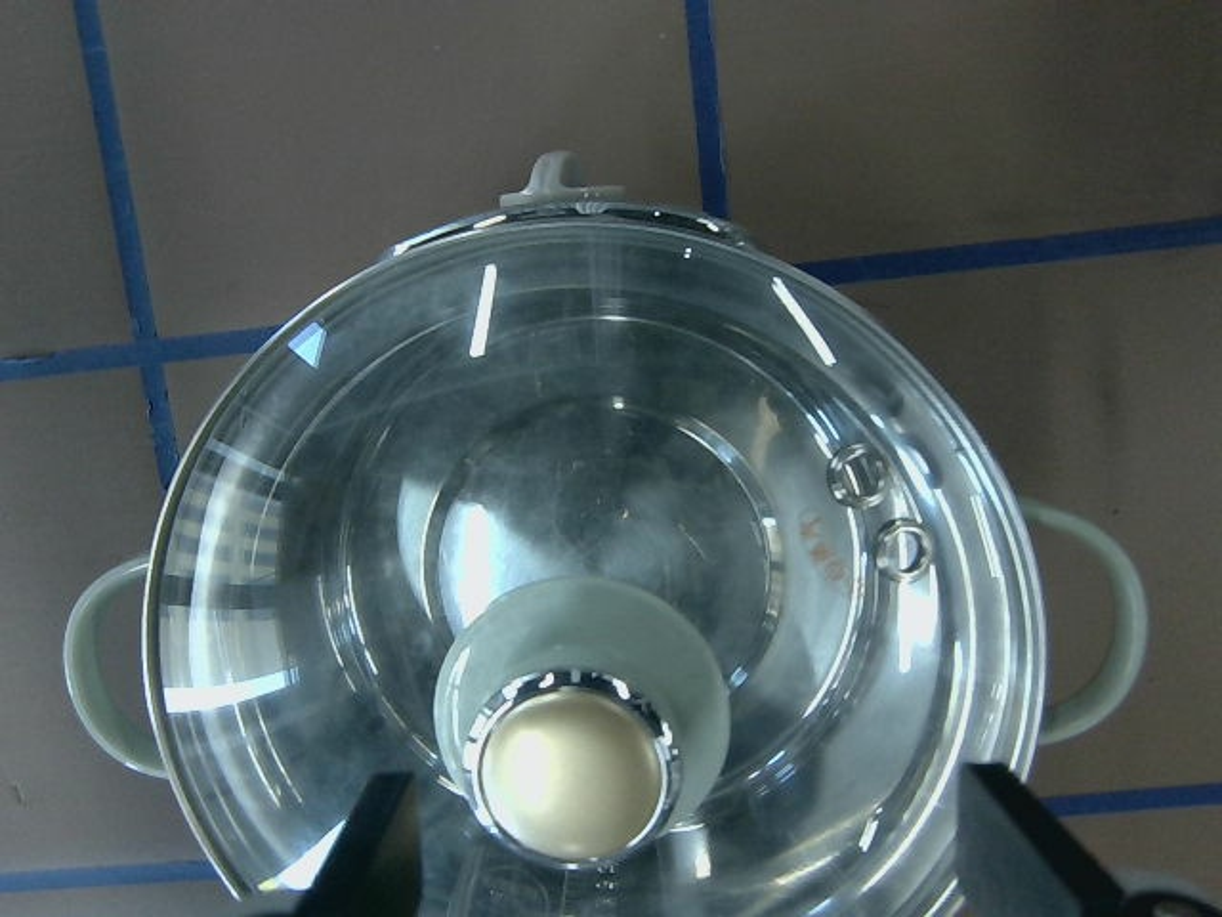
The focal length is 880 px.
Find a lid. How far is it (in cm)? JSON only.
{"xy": [562, 390], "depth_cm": 29.0}
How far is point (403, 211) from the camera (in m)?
0.356
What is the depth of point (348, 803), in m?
0.280
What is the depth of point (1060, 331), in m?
0.351
